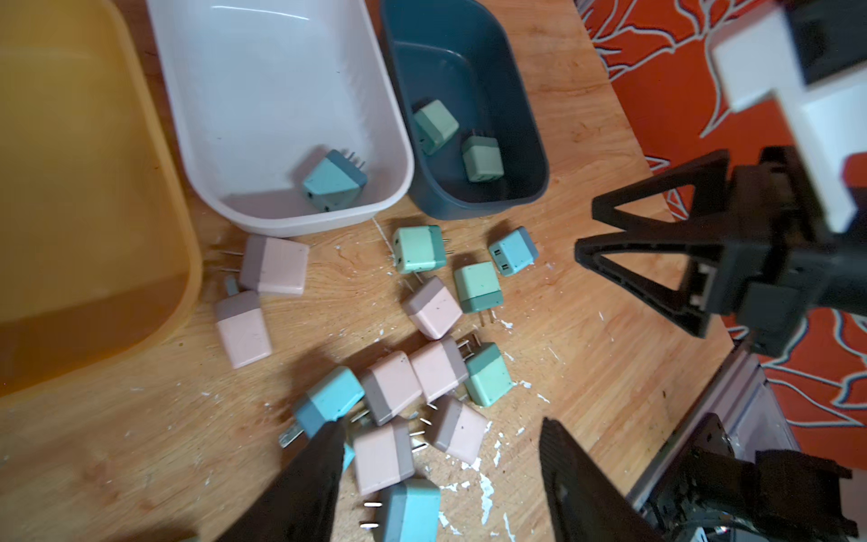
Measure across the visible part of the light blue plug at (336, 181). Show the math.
Actual size ≈ 5.1 cm
Opposite edges: (315, 206), (353, 163)
Apparent size = √((353 − 315)² + (206 − 163)²) = 57 px
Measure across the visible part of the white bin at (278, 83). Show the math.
Actual size ≈ 16.6 cm
Opposite edges: (176, 128), (389, 81)
Apparent size = √((389 − 176)² + (128 − 81)²) = 218 px
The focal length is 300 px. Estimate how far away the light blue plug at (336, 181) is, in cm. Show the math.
Distance = focal length × actual size / apparent size = 300 × 5.1 / 57 = 26.8 cm
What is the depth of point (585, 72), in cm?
55.8
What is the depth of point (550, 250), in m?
0.41
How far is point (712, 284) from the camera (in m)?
0.15
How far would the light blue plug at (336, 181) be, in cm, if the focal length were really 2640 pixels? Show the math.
Distance = focal length × actual size / apparent size = 2640 × 5.1 / 57 = 236.2 cm
